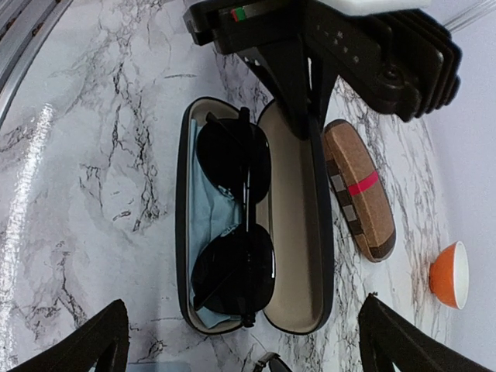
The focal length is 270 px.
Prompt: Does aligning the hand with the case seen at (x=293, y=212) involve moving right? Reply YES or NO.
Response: YES

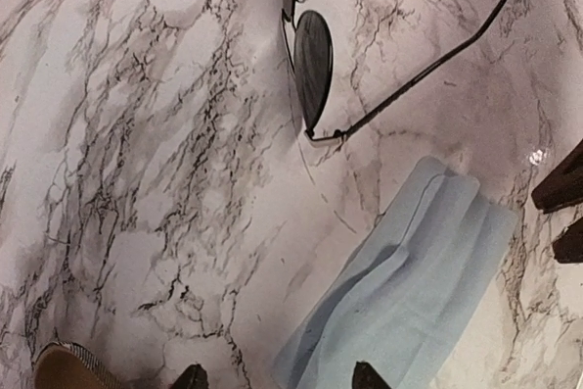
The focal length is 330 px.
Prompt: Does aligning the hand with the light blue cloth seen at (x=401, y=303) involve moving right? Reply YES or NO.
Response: YES

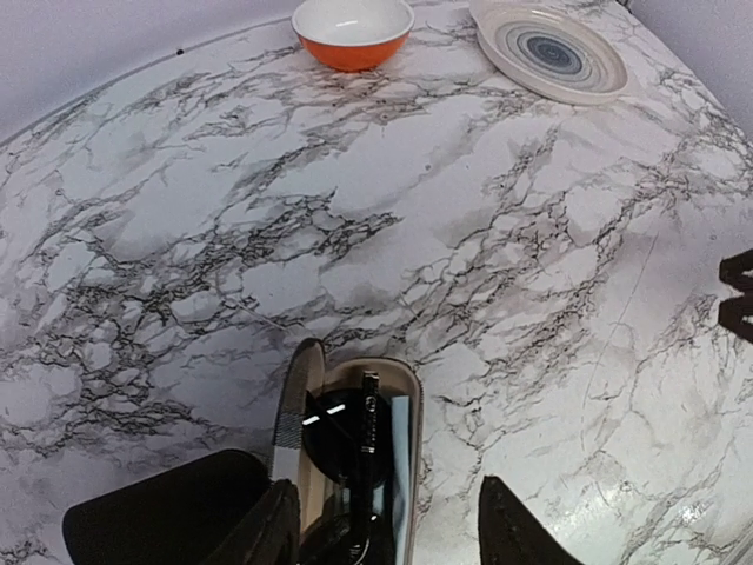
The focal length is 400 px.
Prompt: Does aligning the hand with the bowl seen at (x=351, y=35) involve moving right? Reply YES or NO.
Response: NO

